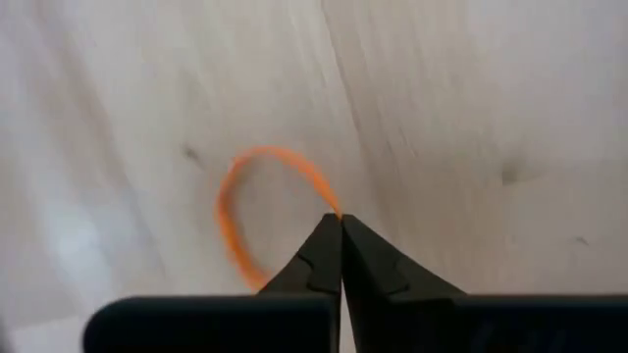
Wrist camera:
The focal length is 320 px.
Estimate how far from the lens the point at (55, 117) is. Use cm. A rough figure will do. Answer: Roughly 13 centimetres.
From the camera, how far is the point at (598, 60)? Use cm. A rough figure will do. Answer: Roughly 11 centimetres from the viewpoint.
Distance from the point at (46, 55) to the point at (274, 220)? Use cm. A rough figure will do. Answer: About 11 centimetres, straight-line.
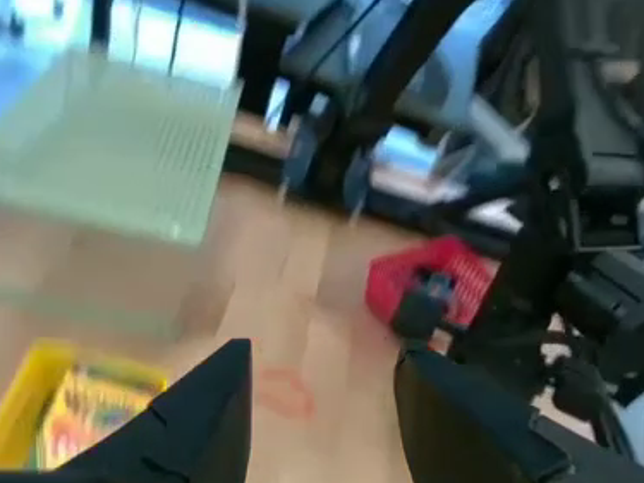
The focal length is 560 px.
Estimate how far from the lens the point at (571, 251) is. Use cm. A rough figure will do. Answer: Roughly 41 centimetres.
From the camera, how far is the point at (303, 107)? Use cm. A rough figure will do. Answer: Roughly 98 centimetres from the viewpoint.
Distance from the point at (466, 286) to the point at (48, 408)? Use cm. A rough figure will do. Answer: About 47 centimetres, straight-line.
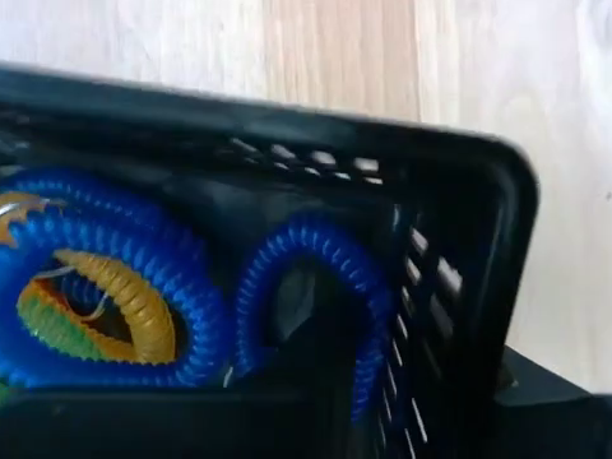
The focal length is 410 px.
Estimate how far from the lens the point at (190, 288) is. Use cm. A rough figure will do. Answer: Roughly 10 centimetres.
From the camera, how far is the point at (597, 268)? Use cm. A rough figure will do. Answer: Roughly 10 centimetres from the viewpoint.
Distance from the point at (392, 357) to the point at (160, 203)? Use cm. A rough figure will do. Answer: About 7 centimetres, straight-line.
